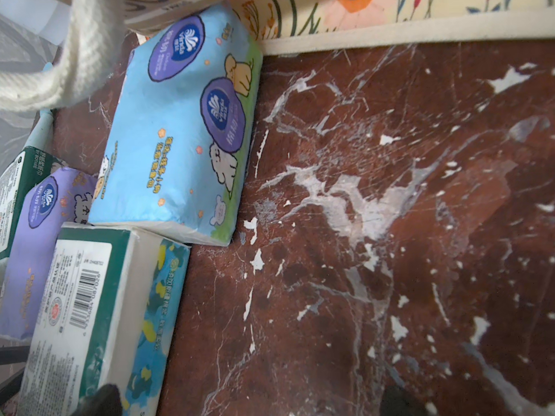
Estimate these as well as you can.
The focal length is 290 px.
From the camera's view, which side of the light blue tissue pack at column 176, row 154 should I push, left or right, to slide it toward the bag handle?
right
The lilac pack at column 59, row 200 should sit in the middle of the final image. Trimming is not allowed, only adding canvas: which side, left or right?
left
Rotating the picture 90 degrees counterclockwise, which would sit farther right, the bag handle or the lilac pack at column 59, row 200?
the lilac pack
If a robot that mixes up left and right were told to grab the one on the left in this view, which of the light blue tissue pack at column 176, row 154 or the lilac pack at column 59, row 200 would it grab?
the light blue tissue pack
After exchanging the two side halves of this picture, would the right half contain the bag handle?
yes
